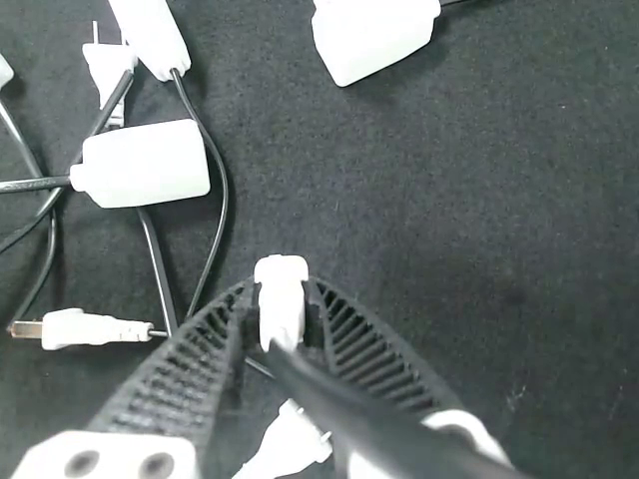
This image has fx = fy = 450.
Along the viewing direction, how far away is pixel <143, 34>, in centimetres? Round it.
21 centimeters.
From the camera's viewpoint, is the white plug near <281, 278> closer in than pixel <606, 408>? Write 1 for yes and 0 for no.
1
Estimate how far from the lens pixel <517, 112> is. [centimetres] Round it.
20 centimeters.
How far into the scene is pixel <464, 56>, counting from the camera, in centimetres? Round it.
21 centimeters.
